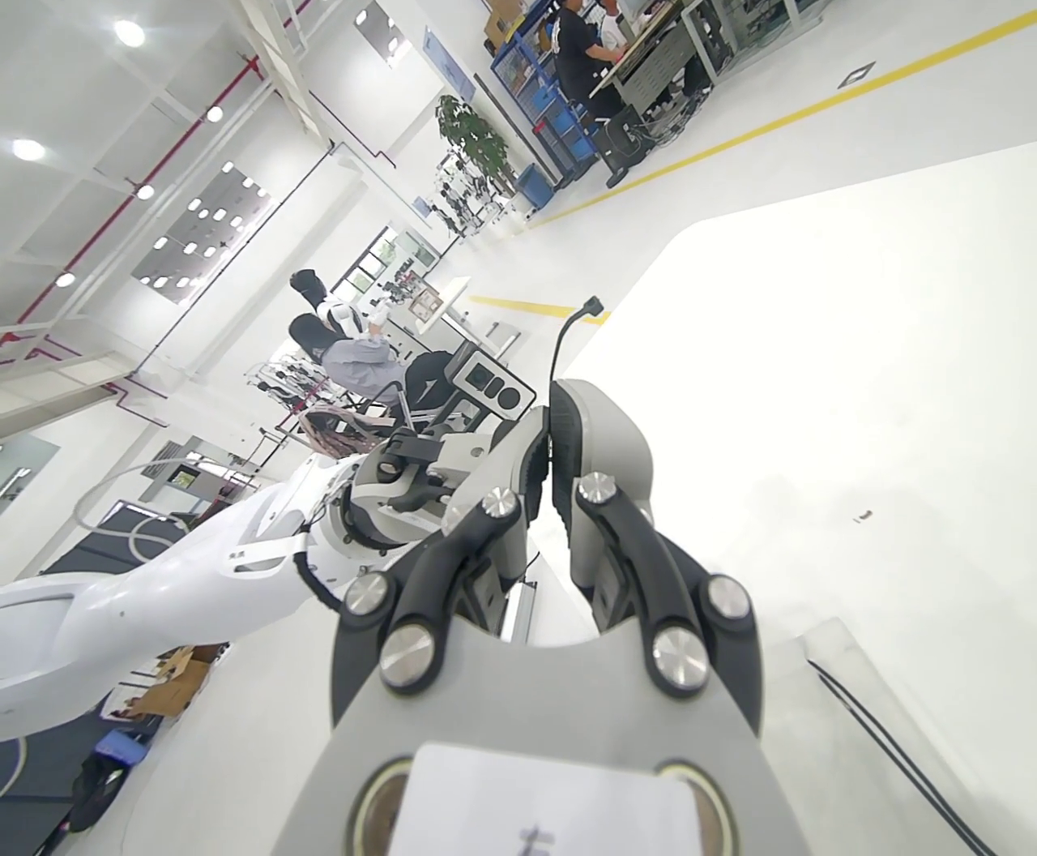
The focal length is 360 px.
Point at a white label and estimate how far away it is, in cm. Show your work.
Location: (466, 801)
Edge pixels: (403, 799), (693, 799)
Apparent size = 693 - 403 = 290 px
Real size ≈ 3.7 cm
Distance from the camera = focal length · real size / apparent size = 360 · 3.7 / 290 = 4.6 cm
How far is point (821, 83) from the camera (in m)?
2.05
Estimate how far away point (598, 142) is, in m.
3.58
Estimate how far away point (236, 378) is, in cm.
525.8
